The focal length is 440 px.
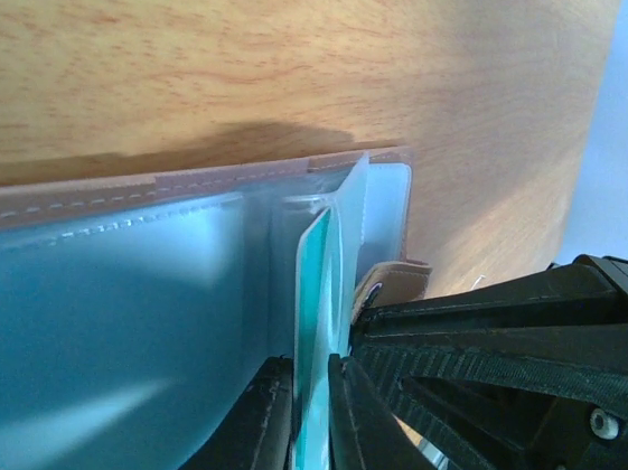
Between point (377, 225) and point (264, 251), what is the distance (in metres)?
0.052

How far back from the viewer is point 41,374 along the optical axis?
6.3cm

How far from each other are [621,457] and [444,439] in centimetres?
4.2

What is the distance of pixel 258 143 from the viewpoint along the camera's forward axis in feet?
0.314

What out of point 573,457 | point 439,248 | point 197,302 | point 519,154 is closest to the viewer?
point 197,302

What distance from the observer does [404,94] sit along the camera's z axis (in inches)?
5.57

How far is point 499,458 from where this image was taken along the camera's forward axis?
12.7 centimetres

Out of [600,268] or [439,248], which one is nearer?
[600,268]

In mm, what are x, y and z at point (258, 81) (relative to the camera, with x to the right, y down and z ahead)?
(-12, -32, 91)

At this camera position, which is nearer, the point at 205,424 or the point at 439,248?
the point at 205,424

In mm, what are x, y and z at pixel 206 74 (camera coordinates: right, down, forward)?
(-20, -30, 81)

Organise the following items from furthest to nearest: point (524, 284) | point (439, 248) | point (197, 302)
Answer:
1. point (439, 248)
2. point (524, 284)
3. point (197, 302)

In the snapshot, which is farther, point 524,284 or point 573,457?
point 524,284

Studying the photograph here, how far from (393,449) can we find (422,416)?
0.243ft

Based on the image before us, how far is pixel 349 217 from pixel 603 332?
7.2 centimetres

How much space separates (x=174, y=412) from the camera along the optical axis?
0.087 meters

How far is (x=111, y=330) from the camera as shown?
0.230 feet

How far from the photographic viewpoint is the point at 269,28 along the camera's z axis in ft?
0.294

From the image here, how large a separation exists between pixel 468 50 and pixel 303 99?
0.104m

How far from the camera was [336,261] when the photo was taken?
0.331 feet

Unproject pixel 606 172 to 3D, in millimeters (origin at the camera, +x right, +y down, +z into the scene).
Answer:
(368, -78, 550)

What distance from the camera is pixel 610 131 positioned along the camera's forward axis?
1.756 ft

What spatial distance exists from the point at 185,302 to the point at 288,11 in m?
0.064
